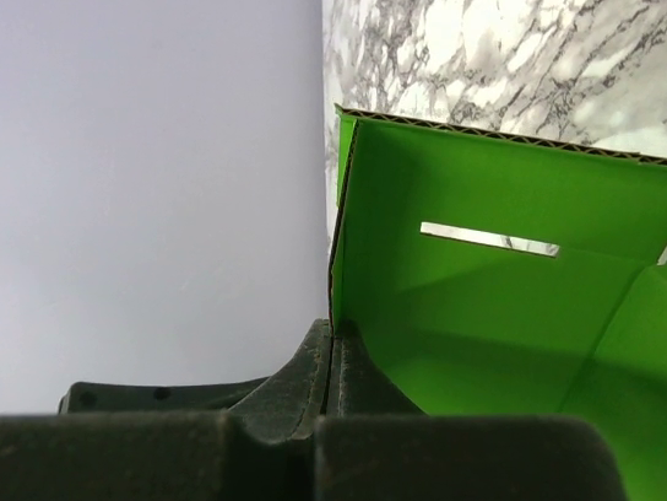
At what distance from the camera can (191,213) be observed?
2.353ft

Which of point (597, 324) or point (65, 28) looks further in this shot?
point (65, 28)

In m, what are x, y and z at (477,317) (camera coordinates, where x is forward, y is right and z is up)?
(0.136, 0.042, -0.019)

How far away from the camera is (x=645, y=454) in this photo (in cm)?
12.0

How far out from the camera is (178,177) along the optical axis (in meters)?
0.71

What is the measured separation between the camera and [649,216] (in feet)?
0.36

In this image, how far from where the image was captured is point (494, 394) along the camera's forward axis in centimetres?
14.7

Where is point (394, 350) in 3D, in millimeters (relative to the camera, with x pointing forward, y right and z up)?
(145, 19, -31)

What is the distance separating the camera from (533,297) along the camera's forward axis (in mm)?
130

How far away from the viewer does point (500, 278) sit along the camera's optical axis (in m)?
0.13

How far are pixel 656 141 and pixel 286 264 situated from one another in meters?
0.64

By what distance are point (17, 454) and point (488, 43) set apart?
231 millimetres

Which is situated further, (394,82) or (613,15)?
(394,82)

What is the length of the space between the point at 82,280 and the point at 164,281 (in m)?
0.11

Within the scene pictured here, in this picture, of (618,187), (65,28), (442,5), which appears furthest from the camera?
(65,28)

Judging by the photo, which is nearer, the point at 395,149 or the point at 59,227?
the point at 395,149

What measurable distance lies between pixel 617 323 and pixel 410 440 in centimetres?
12.1

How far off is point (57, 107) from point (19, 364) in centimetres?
36.1

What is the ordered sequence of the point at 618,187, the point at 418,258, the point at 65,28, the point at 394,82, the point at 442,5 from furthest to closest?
the point at 65,28
the point at 394,82
the point at 442,5
the point at 418,258
the point at 618,187

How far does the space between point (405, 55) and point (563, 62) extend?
0.19 meters

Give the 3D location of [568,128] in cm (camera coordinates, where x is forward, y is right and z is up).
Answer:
(16.1, 8.0, 4.2)

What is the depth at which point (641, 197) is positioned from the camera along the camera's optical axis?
0.11 m

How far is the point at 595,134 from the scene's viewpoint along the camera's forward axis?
0.15m
